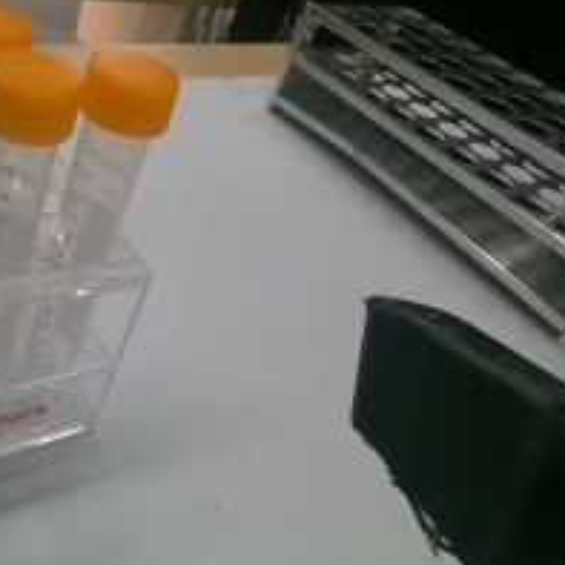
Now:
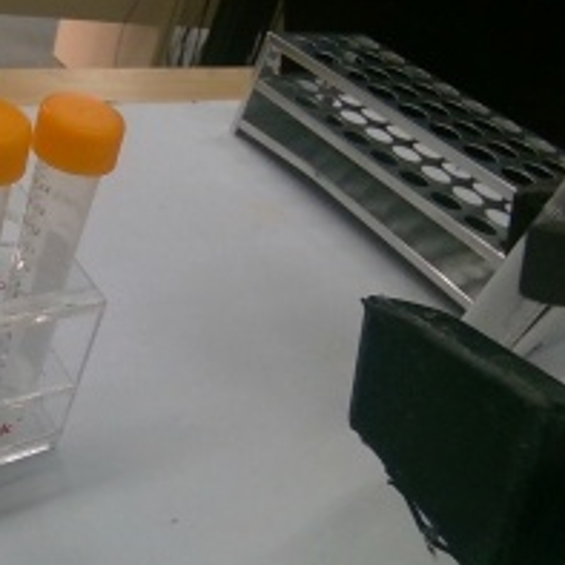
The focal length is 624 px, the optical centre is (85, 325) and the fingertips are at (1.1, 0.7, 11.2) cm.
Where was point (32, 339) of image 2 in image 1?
[71, 316]
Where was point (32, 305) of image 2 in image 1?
[74, 278]
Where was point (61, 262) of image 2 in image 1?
[105, 233]
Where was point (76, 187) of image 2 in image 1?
[123, 152]
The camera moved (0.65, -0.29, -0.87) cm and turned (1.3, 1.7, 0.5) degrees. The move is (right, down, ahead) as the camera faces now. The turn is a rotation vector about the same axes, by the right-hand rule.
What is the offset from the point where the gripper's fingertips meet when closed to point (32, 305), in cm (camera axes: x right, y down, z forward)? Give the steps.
Match in image 1: (74, 278)
Lens distortion: small
Without the rotation = (74, 278) rotated by (-1.3, -1.7, -0.5) degrees = (55, 292)
Disparity in x = 55 - 32 = 23 px
Pixels from centre = 55 - 85 = -30 px
Depth = (focal length * move right - pixels from centre * move ahead) / disparity = (624 * 0.65 - (-30) * (-0.87)) / 23 = (405.6 - 26.1) / 23 = 379.5 / 23 = 16.5 cm
Right of the camera = (x - centre x) * depth / focal length = (32 - 85) * 16.5 / 624 = -1.4 cm
Down from the camera = (y - centre y) * depth / focal length = (305 - 325) * 16.5 / 624 = -0.5 cm
Offset = (right, down, depth) - fingertips = (-1.4, -0.5, 16.5) - (1.1, 0.7, 11.2) = (-2.5, -1.2, 5.3) cm
Between the fingers? no
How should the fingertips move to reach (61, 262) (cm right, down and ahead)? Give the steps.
Match in image 1: (105, 233)
Lens distortion: small
Without the rotation = (105, 233) rotated by (-1.3, -1.7, -0.5) degrees = (86, 247)
Disparity in x = 86 - 61 = 25 px
Pixels from centre = 86 - 85 = 1 px
Depth = (focal length * move right - pixels from centre * move ahead) / disparity = (624 * 0.65 - 1 * (-0.87)) / 25 = (405.6 - (-0.87)) / 25 = 406.47 / 25 = 16.3 cm
Right of the camera = (x - centre x) * depth / focal length = (61 - 85) * 16.3 / 624 = -0.6 cm
Down from the camera = (y - centre y) * depth / focal length = (262 - 325) * 16.3 / 624 = -1.6 cm
Offset = (right, down, depth) - fingertips = (-0.6, -1.6, 16.3) - (1.1, 0.7, 11.2) = (-1.7, -2.3, 5.1) cm
Between the fingers? no
